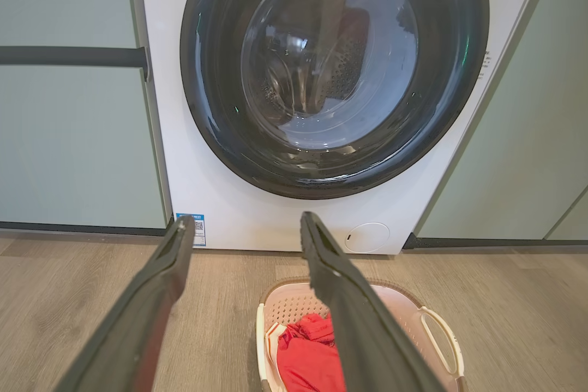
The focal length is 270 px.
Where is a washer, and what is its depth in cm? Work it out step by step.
Location: (319, 90)
Edges: (160, 126), (467, 126)
Size in pixels = 467 − 160 = 307 px
Physical size ≈ 59.8 cm
Distance = focal length × physical size ÷ size in pixels = 270 × 59.8 ÷ 307 = 52.6 cm
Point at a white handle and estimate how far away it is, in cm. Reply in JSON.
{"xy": [426, 310], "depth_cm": 44.4}
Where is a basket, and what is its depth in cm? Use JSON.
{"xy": [291, 302], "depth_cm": 51.8}
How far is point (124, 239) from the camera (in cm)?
76.3
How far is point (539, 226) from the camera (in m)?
0.71
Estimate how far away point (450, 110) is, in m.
0.46
